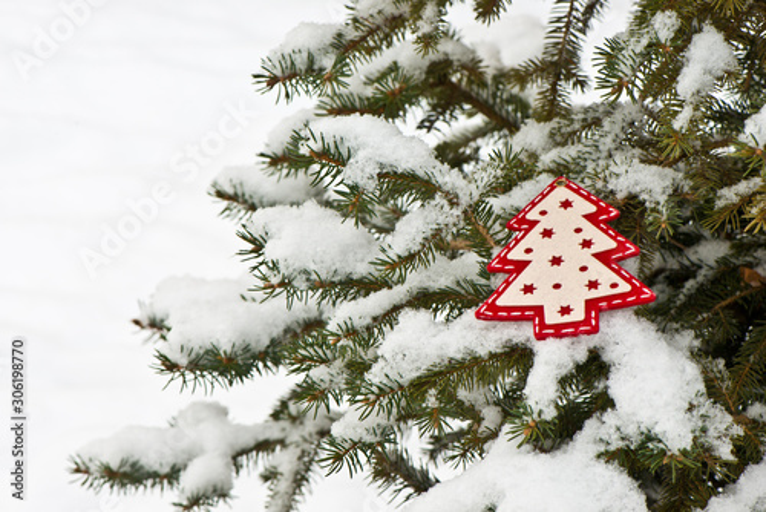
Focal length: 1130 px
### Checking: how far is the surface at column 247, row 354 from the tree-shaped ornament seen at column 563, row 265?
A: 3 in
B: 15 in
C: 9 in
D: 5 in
C

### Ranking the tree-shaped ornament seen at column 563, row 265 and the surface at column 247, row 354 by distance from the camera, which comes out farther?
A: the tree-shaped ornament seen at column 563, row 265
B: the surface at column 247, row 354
B

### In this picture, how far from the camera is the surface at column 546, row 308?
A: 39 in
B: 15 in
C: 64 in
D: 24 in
D

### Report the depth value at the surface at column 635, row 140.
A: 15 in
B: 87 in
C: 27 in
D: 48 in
C

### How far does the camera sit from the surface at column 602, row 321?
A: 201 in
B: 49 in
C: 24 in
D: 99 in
C

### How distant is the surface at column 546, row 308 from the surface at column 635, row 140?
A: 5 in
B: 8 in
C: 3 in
A

